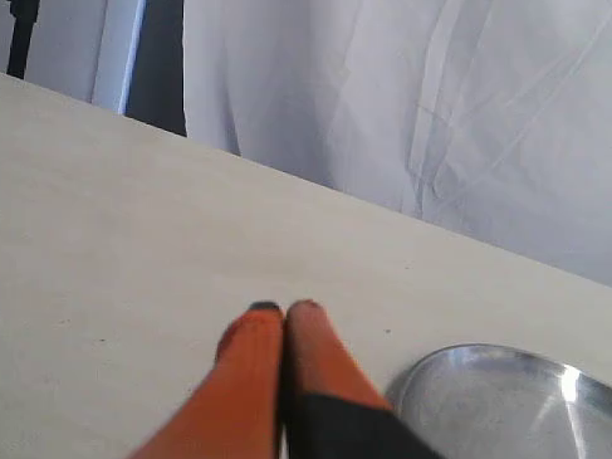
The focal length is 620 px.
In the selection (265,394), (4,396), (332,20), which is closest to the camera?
(265,394)

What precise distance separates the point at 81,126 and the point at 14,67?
0.301m

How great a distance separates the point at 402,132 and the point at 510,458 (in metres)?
0.472

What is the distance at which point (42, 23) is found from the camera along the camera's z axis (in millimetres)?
923

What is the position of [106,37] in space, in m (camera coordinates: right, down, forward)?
(-0.307, -0.295, 0.922)

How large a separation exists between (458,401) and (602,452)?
0.346 feet

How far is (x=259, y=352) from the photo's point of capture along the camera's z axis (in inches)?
3.74

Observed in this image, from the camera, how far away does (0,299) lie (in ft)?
1.315

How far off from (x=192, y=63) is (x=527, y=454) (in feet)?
1.949

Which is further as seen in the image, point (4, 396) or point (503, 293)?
point (503, 293)

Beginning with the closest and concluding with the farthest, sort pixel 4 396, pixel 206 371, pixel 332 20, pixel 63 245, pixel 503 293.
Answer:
pixel 4 396
pixel 206 371
pixel 63 245
pixel 503 293
pixel 332 20

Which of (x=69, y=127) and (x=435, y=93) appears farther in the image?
(x=435, y=93)

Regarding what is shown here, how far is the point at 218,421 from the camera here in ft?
0.254

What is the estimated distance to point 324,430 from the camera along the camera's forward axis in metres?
0.076

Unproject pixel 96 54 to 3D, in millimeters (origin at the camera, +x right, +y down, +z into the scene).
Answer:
(-327, -272, 938)

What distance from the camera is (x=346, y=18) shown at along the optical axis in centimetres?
74.3

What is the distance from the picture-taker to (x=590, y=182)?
799mm

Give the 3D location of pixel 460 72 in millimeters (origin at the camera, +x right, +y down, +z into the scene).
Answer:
(190, -194, 760)

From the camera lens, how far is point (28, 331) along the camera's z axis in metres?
0.386

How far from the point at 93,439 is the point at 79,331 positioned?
84mm

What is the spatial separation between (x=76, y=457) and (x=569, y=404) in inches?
14.03

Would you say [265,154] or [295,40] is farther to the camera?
[265,154]

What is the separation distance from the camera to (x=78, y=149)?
60.9 centimetres
